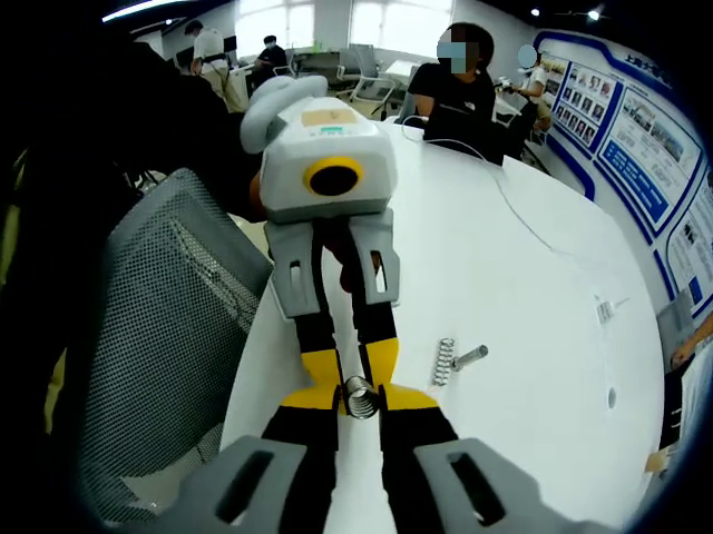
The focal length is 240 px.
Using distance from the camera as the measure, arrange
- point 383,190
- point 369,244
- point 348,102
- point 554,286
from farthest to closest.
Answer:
point 348,102
point 554,286
point 369,244
point 383,190

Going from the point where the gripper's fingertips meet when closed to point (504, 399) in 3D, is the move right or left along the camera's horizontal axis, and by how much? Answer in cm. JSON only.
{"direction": "right", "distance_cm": 16.2}

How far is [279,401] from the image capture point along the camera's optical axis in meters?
0.198

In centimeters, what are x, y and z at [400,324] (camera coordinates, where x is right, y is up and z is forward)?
(4.4, -5.5, 25.2)

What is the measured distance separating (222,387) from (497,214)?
20.22 inches

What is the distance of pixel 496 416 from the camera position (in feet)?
0.639

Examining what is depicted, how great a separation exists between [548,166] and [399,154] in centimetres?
317.1

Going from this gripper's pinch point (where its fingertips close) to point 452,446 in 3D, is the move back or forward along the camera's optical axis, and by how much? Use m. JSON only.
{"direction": "back", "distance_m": 0.076}

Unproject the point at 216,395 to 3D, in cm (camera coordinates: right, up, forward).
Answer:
(-16.7, -14.1, 20.9)

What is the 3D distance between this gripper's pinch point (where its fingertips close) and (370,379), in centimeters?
1.1

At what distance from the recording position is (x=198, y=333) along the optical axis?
197 mm

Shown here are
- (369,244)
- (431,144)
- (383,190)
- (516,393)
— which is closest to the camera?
(383,190)

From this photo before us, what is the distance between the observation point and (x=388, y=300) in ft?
0.463

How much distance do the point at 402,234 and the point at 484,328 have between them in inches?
6.69

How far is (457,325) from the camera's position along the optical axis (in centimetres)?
25.5

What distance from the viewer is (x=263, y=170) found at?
0.104 m

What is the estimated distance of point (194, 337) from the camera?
0.191 m

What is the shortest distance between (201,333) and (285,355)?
96mm

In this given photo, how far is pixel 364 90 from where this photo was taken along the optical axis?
1.665 m

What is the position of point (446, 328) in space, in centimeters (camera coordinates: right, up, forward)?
(9.9, -6.2, 25.3)

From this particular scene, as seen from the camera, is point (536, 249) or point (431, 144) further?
point (431, 144)

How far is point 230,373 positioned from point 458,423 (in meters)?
0.267

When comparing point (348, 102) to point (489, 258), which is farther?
point (348, 102)

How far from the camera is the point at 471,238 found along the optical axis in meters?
0.334

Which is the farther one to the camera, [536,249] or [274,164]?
[536,249]

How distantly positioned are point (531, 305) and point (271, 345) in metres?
0.351

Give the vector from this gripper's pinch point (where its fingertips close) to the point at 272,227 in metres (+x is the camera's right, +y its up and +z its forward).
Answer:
(-0.060, 0.092, 0.014)
